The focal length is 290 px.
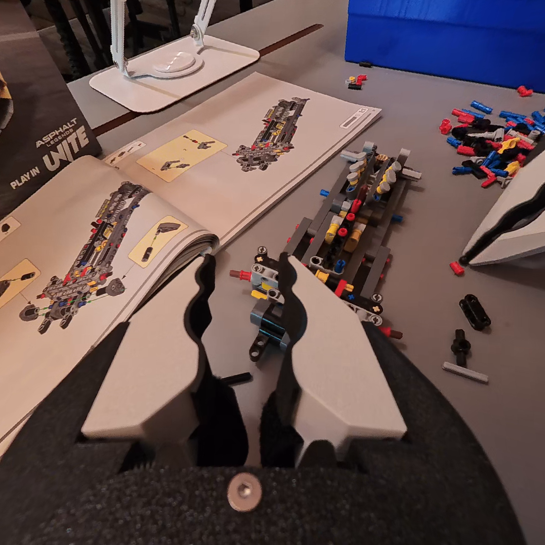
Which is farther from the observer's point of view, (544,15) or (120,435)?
(544,15)

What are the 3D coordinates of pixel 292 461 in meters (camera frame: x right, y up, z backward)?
(0.010, -0.103, -0.150)

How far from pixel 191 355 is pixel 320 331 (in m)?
0.040

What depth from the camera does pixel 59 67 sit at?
6.392 feet

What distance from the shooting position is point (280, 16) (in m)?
0.565

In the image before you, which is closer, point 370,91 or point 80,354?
point 80,354

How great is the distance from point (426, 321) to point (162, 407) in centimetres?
18.8

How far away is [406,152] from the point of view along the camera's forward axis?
0.275 meters

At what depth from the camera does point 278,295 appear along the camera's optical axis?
19.0 cm

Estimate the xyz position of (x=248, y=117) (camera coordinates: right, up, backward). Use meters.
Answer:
(-0.032, 0.182, -0.356)

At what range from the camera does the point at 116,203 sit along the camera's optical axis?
242mm

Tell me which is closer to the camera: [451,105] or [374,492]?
[374,492]

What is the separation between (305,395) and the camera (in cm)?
6.9

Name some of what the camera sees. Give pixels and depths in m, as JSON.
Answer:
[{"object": "white stand", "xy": [174, 72], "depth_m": 0.422}, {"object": "blue bin", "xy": [462, 17], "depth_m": 0.355}, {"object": "open instruction booklet", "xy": [129, 228], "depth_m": 0.222}, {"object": "long grey Lego chassis", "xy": [344, 228], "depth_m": 0.202}]

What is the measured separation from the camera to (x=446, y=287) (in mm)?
216

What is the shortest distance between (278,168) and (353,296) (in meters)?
0.170

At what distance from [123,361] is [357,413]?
6.2 cm

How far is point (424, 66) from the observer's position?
0.404m
